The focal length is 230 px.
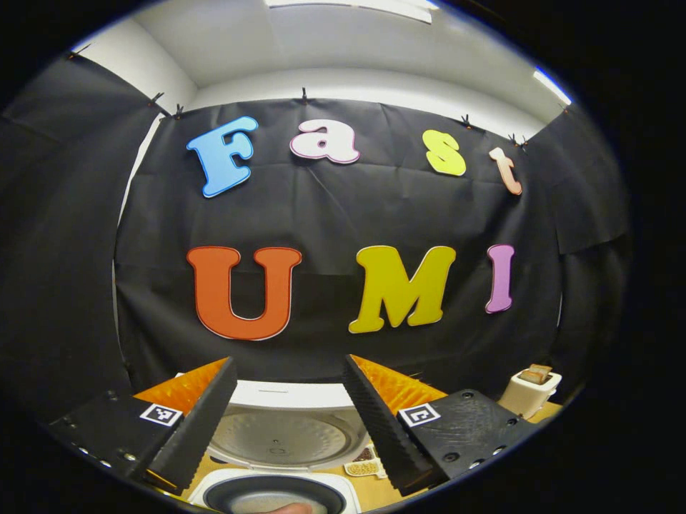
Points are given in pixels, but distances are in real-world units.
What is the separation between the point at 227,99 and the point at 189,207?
1.928 ft

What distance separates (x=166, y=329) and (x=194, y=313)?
4.15 inches

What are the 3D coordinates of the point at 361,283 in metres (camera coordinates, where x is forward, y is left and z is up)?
(0.596, -0.051, -0.077)

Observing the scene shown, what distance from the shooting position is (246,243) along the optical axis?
545 mm

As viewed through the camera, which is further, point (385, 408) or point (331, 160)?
point (331, 160)

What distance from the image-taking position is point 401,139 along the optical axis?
66.2 centimetres

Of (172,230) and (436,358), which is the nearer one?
(172,230)

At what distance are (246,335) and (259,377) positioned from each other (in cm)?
14.4

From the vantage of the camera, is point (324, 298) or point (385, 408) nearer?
point (385, 408)

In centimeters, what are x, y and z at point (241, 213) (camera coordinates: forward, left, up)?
(55.5, 26.7, 13.4)

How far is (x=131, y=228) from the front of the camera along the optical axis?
444 millimetres

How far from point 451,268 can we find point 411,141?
48.6cm

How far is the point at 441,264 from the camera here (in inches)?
25.38

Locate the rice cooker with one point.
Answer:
(279,457)

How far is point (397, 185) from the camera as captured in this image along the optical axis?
631mm

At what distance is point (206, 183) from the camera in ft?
1.795

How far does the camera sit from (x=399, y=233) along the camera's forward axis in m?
0.620

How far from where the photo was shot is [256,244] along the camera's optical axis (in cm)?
55.0
